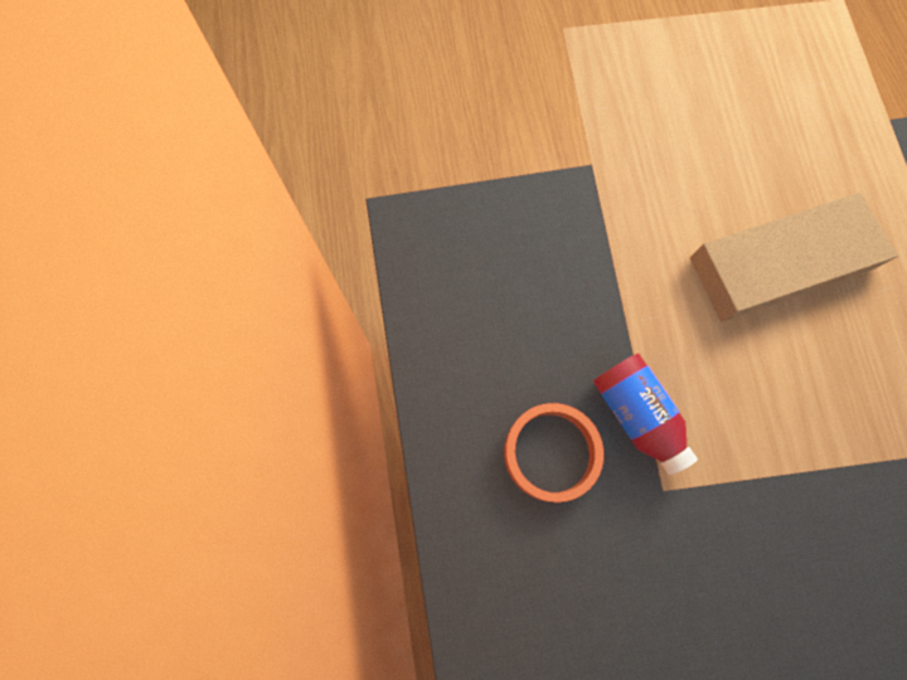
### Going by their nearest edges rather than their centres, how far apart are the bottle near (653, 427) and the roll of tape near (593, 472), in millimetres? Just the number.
23

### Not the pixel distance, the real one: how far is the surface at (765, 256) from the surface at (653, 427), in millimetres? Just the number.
219

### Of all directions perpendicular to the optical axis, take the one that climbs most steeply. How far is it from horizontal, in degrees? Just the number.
15

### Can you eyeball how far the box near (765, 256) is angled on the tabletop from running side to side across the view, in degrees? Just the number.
19

